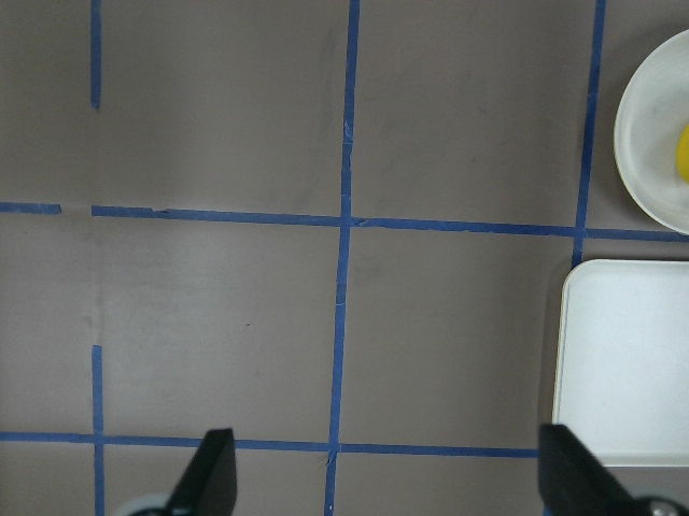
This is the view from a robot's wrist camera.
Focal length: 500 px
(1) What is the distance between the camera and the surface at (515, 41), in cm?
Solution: 48 cm.
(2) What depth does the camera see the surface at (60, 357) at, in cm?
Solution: 51 cm.
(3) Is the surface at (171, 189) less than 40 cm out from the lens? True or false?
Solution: False.
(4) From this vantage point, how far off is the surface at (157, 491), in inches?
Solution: 21 in.
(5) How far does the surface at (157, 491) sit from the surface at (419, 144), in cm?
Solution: 46 cm.
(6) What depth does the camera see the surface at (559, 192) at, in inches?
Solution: 20 in.
